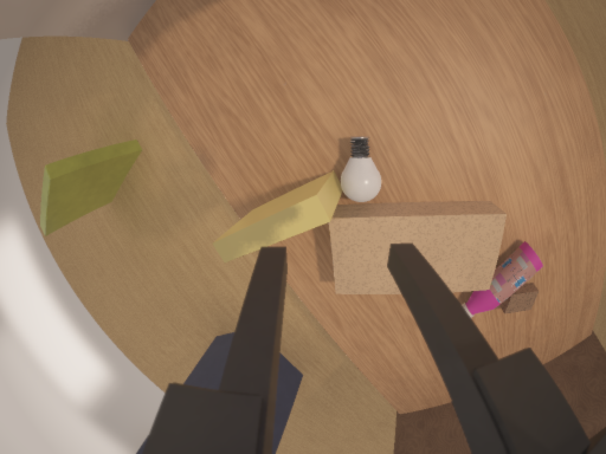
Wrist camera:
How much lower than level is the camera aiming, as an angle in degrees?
61

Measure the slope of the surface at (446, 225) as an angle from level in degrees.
0

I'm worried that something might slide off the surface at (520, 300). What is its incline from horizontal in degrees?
1

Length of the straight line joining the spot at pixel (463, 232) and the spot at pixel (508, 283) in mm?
136

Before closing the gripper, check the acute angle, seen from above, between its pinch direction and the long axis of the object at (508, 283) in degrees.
53

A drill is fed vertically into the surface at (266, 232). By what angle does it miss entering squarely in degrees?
0

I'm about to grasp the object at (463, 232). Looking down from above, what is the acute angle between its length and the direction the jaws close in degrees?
7

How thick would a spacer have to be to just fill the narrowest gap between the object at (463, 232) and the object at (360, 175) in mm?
12

